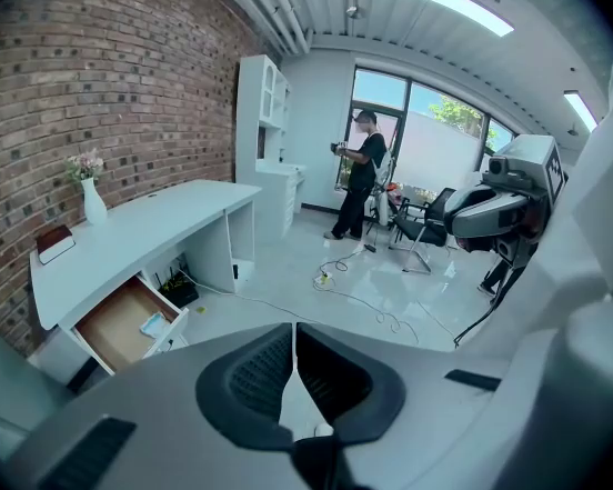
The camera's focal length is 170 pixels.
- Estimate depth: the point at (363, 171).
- 186 centimeters
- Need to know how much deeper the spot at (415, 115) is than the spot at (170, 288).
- 133 centimeters
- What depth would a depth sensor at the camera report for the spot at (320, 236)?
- 243 centimeters
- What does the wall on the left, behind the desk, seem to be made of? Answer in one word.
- Brick
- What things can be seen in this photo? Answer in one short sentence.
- There is a white desk with an open drawer, a vase of flowers, a standing person, a black chair, a tall white cabinet, windows, cables on the floor and parts of a robot.
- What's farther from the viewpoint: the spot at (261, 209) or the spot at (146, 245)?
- the spot at (261, 209)
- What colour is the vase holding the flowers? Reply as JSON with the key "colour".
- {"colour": "white"}
